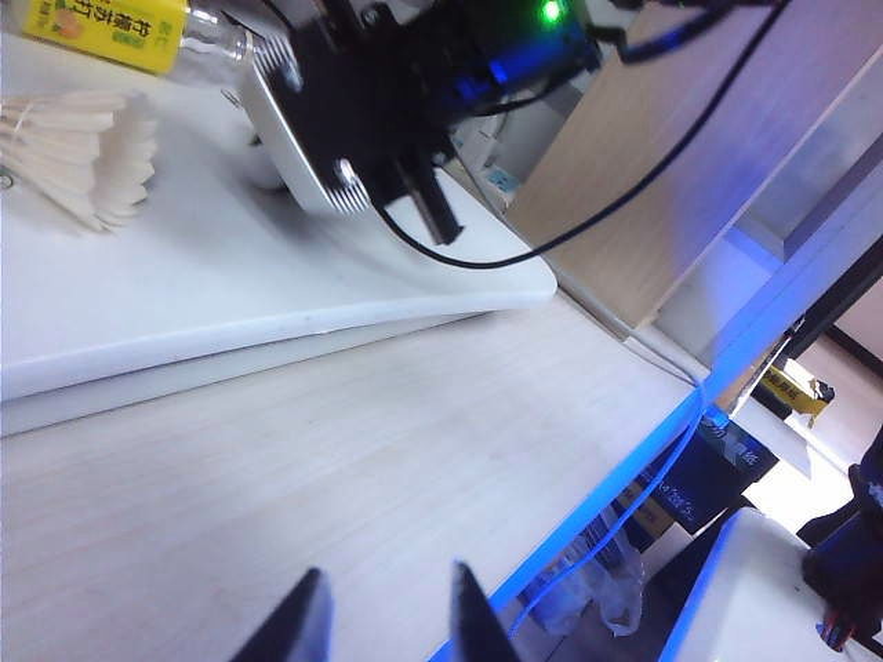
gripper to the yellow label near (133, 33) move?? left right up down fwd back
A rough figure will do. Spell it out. Left by one hundred ninety-five millimetres / up by fifty-three millimetres / forward by three hundred sixty-eight millimetres
